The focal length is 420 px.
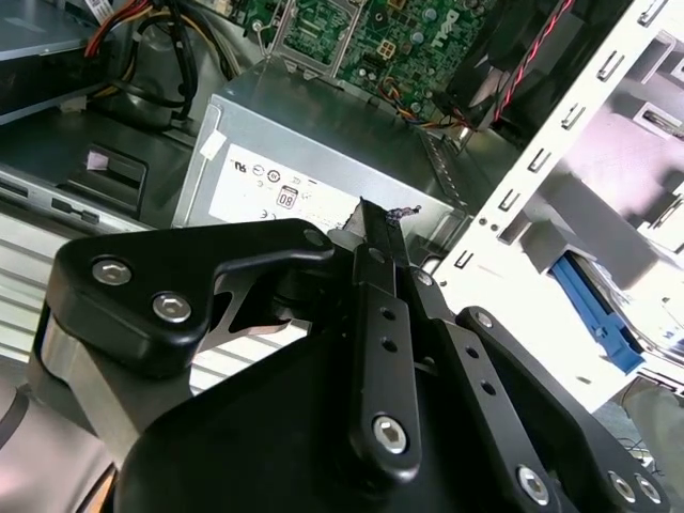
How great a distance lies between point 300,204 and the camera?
0.221 meters

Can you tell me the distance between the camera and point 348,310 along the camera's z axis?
98mm

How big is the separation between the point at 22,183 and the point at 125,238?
17.6 cm

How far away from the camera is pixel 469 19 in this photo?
0.296 meters

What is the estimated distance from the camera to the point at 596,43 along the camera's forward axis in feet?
0.544

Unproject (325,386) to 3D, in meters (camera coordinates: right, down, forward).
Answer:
(-0.003, 0.024, 0.077)

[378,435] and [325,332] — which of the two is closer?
[378,435]

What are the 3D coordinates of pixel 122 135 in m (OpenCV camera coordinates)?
(-0.171, -0.093, 0.329)

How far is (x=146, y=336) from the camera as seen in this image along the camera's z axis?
67 mm

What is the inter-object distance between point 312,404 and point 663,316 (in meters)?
0.400

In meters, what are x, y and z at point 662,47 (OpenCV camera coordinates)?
(0.214, -0.137, 0.279)

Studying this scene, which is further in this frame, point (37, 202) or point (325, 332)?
point (37, 202)

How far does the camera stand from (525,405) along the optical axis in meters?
0.096

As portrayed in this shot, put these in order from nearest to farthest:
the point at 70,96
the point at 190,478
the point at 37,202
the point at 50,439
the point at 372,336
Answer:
the point at 190,478 → the point at 372,336 → the point at 37,202 → the point at 70,96 → the point at 50,439

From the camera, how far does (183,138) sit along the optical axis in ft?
1.168

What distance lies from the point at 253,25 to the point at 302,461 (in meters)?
0.312

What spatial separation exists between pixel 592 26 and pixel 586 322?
219 millimetres

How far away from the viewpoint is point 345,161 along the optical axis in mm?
208

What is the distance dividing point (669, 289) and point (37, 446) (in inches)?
20.40

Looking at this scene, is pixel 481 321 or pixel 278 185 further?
pixel 278 185

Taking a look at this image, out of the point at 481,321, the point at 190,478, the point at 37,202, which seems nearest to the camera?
the point at 190,478

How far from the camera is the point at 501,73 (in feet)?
0.706

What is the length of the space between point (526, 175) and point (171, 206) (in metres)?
0.205
